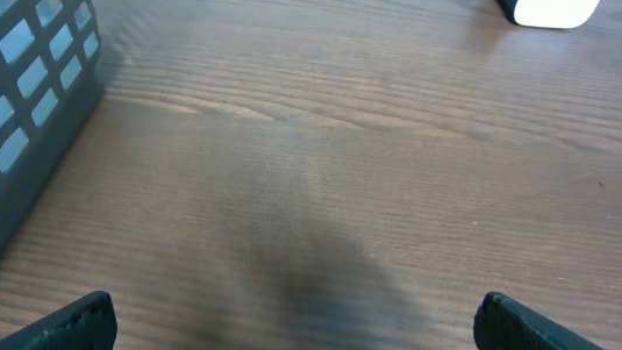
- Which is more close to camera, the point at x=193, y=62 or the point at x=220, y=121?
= point at x=220, y=121
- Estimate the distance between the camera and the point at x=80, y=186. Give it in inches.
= 9.7
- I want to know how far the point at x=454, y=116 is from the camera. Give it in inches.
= 13.1
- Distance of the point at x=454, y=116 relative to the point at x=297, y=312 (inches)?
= 8.6
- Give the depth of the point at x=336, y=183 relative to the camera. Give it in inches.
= 10.7
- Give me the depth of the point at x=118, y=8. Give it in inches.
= 15.6
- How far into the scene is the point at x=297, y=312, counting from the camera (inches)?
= 8.2
